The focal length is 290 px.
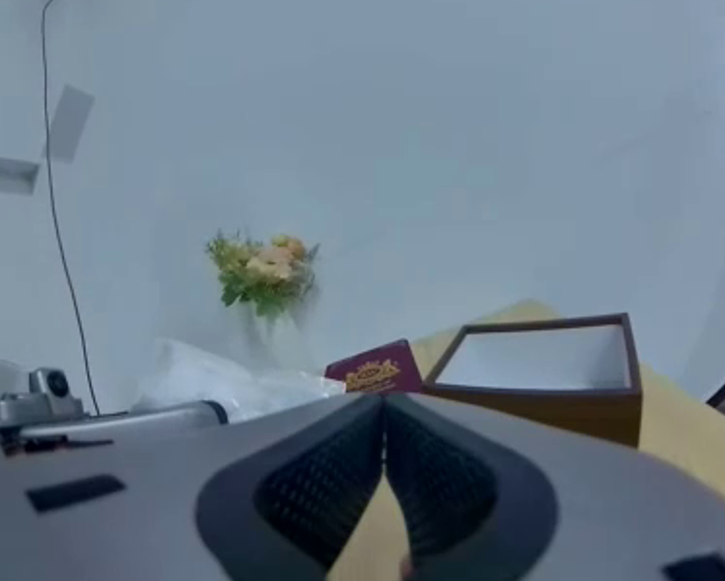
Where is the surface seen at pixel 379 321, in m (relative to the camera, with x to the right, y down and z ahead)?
(0.034, 0.062, 0.584)

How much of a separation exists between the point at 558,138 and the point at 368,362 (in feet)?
1.871

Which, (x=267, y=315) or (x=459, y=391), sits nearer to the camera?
(x=459, y=391)

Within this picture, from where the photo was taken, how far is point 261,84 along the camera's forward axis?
50.7cm

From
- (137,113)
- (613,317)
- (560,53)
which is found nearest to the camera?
(613,317)

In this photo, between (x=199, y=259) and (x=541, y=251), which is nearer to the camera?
(x=541, y=251)

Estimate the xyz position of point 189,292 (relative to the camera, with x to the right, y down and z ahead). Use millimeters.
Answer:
(-385, 12, 609)

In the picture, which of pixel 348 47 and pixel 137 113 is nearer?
pixel 348 47

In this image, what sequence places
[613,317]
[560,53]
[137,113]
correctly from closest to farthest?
[613,317], [560,53], [137,113]

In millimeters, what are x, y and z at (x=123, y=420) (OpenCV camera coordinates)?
(-109, 63, 112)

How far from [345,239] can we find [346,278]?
0.249ft

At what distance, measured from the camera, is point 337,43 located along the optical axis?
1.559 ft

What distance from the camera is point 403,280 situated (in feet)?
1.848

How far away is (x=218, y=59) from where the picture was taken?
0.501m

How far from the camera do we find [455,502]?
0.070 metres

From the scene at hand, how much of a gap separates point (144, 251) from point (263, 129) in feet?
1.319

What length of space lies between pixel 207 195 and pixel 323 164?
0.263 meters

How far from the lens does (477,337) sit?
1.156 ft

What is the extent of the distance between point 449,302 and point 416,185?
236mm

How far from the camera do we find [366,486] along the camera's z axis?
96 millimetres

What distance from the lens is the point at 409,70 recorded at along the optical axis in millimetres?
476

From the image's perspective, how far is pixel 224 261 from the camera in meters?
0.436

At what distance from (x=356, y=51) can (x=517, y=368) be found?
624 millimetres
